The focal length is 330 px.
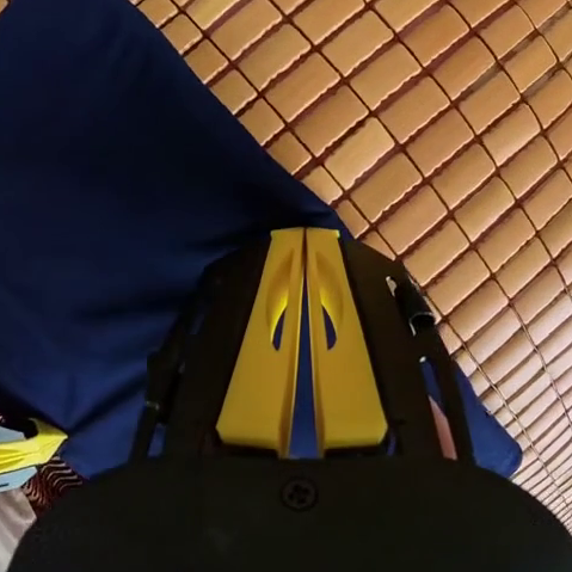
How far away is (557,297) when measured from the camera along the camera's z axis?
0.164 meters

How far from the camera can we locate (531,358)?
0.178 meters

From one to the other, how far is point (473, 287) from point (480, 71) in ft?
0.374

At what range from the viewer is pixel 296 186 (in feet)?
0.480

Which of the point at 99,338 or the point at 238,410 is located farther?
the point at 99,338

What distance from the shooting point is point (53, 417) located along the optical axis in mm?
217

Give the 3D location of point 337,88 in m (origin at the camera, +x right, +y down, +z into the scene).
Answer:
(0.024, -0.092, 0.139)

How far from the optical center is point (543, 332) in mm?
172

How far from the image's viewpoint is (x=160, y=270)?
0.542 ft

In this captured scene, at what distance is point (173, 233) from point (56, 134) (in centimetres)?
8.8

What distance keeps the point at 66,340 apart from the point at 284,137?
0.589 feet

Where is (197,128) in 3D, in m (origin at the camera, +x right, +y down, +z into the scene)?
(-0.042, -0.071, 0.141)

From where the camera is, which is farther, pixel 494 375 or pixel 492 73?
pixel 494 375

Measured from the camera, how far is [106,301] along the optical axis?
175mm

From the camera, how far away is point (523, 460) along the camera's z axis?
0.209m

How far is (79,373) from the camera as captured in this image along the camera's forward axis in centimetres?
19.6

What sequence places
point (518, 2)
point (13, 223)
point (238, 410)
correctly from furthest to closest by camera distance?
point (13, 223), point (518, 2), point (238, 410)

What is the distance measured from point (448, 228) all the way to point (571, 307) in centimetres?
10.6

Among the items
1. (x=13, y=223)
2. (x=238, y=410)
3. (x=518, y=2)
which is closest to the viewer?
(x=238, y=410)

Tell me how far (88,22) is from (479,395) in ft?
1.023

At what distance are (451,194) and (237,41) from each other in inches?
5.17

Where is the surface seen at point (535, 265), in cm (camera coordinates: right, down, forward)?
(14.1, -0.7, 15.9)

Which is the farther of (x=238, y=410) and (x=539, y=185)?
(x=539, y=185)
